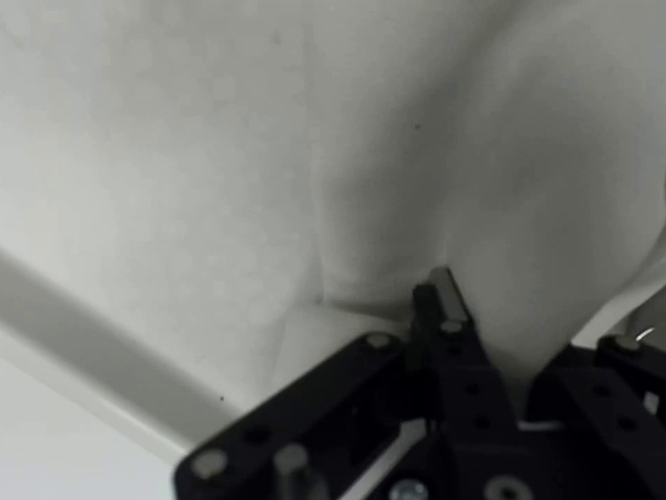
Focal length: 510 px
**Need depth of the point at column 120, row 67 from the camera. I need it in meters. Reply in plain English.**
Looks like 0.17 m.

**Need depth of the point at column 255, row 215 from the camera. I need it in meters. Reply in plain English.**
Looks like 0.19 m.

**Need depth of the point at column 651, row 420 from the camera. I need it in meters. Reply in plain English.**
Looks like 0.09 m.

